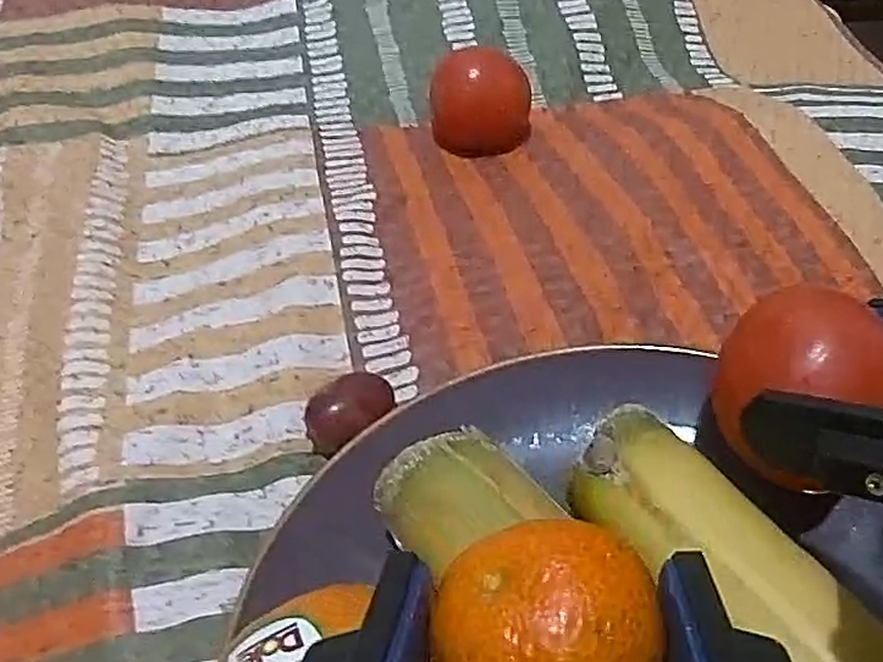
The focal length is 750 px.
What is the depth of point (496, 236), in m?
0.268
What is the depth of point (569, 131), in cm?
32.4
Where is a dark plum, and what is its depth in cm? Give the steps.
Position in the image: (349, 404)
Edge pixels: (308, 437), (383, 379)
Size in pixels = √((383 - 308)² + (437 - 379)²) = 95 px
Actual size ≈ 2.7 cm
Depth = focal length × actual size / size in pixels = 750 × 2.7 / 95 = 21.3 cm
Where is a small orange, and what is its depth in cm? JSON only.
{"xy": [548, 633], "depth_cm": 9.9}
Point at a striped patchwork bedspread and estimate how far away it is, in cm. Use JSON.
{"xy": [59, 279], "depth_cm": 23.3}
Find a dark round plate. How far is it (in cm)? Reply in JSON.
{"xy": [535, 397], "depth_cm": 21.1}
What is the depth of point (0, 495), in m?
0.188
